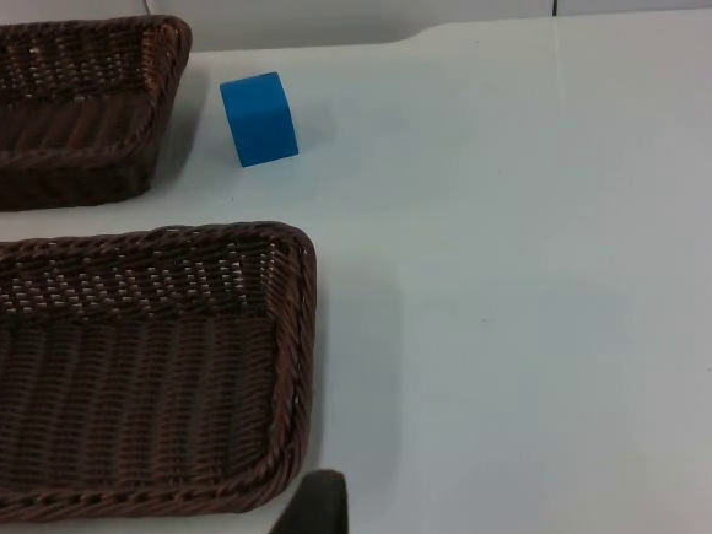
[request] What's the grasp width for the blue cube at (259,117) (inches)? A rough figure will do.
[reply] 2 in, roughly.
